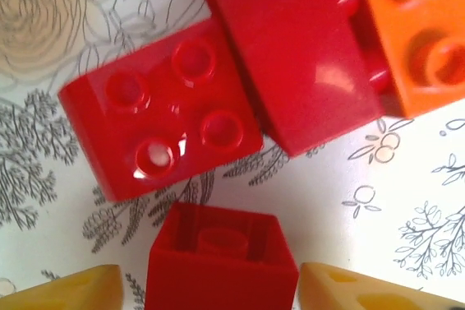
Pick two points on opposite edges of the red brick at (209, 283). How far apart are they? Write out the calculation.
Physical size ≈ 3.1 cm
Edges: (147, 278), (294, 292)
Size in pixels = √((294 - 147)² + (292 - 278)²) = 148 px
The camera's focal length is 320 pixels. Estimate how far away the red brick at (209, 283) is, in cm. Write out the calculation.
Distance = focal length × physical size / size in pixels = 320 × 3.1 / 148 = 6.7 cm
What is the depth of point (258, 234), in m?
0.090
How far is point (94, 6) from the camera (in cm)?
8.8
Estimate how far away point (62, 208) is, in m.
0.100
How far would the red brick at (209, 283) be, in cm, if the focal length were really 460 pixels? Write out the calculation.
Distance = focal length × physical size / size in pixels = 460 × 3.1 / 148 = 9.6 cm
